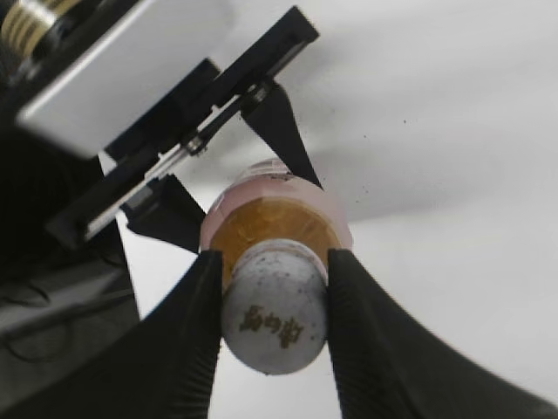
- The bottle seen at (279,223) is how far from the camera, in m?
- 0.136 m
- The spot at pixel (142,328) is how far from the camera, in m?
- 0.081 m
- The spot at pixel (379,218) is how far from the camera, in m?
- 0.327 m
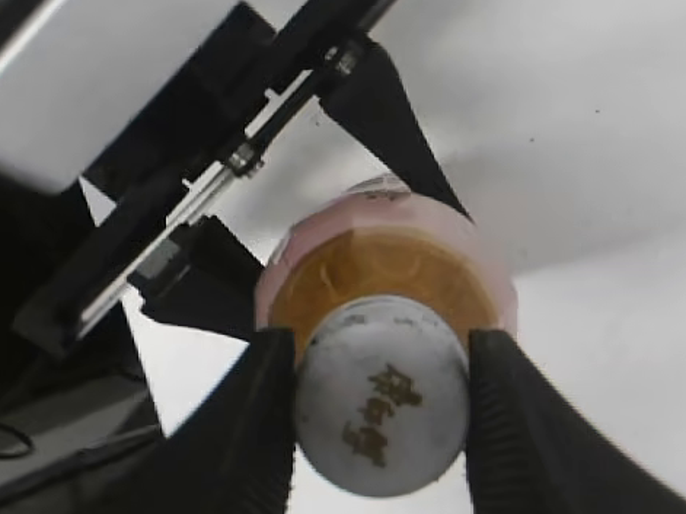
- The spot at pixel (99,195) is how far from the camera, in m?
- 0.336 m
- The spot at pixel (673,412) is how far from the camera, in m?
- 0.313 m
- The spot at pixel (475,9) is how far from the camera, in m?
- 0.306 m
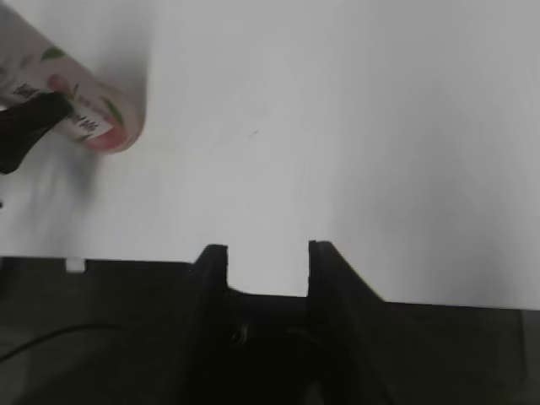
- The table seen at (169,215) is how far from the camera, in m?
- 0.384 m
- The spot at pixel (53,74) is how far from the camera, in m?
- 0.311 m
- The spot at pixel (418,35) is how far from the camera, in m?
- 0.382 m
